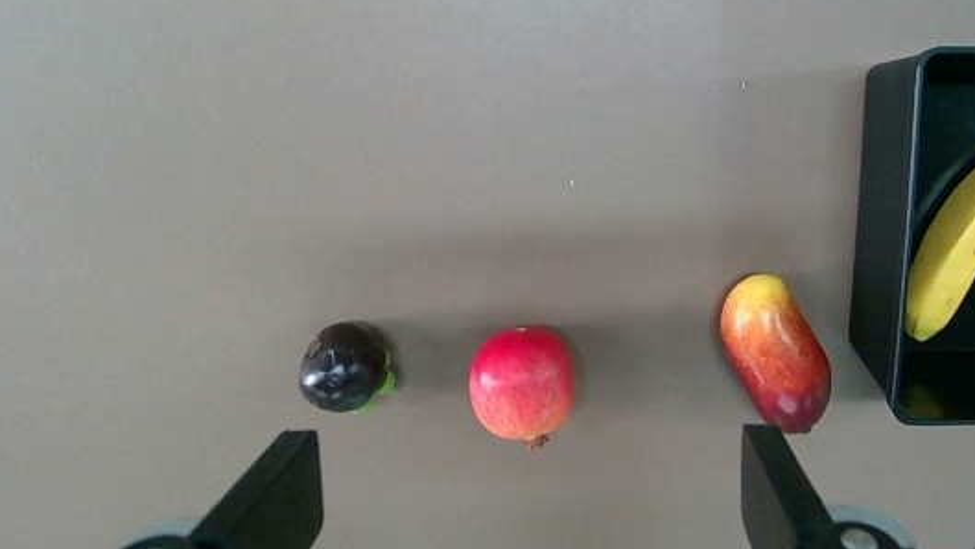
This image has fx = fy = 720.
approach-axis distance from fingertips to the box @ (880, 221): 12.9 inches
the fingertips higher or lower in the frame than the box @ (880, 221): Lower
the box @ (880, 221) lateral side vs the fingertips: Right
